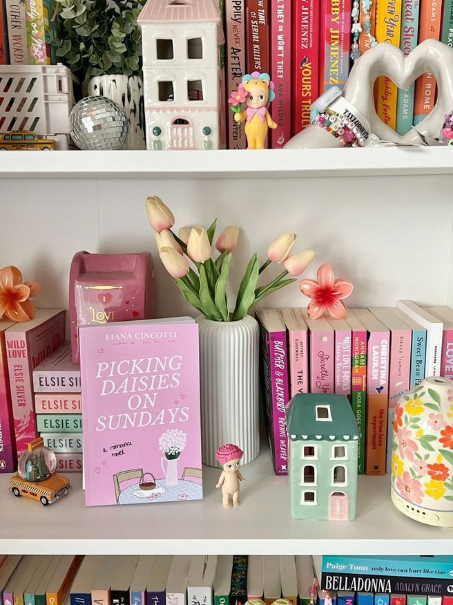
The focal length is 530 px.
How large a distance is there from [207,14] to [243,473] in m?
0.64

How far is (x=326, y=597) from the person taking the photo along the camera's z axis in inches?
30.7

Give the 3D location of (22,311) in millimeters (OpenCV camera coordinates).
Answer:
(-321, 14, 837)

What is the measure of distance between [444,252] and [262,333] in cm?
35

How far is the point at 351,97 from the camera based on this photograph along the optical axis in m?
0.70

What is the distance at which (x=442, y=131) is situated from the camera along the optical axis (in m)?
0.69

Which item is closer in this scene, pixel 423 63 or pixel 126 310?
pixel 423 63

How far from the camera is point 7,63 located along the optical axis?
74cm

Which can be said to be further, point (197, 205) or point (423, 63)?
point (197, 205)

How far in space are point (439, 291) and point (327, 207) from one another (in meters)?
0.25

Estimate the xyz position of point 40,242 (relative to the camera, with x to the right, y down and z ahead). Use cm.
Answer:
(-32, -10, 93)

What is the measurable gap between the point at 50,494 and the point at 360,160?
0.60 meters

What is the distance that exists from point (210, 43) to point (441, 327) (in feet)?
1.62

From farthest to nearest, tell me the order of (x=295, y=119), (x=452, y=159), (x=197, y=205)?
(x=197, y=205)
(x=295, y=119)
(x=452, y=159)

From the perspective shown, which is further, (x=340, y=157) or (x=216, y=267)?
(x=216, y=267)

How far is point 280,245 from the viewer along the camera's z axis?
79cm

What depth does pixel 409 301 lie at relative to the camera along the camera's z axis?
0.92 meters

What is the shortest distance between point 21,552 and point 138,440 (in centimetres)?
19

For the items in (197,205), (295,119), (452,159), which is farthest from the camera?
(197,205)

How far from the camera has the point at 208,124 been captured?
0.68 metres

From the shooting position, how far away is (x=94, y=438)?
0.72m

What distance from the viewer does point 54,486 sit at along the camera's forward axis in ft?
2.43

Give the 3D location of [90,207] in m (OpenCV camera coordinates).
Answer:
(-0.23, -0.16, 0.91)
